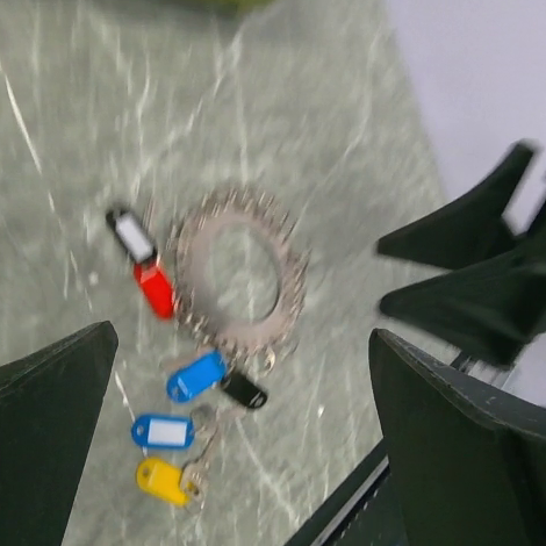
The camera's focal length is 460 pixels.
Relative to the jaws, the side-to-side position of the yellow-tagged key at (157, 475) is 6.2 cm left.
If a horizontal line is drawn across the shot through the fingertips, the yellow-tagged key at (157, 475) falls below it.
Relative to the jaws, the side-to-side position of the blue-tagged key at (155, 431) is 6.5 cm left.
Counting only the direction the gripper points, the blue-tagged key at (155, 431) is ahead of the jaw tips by 3.6 cm.
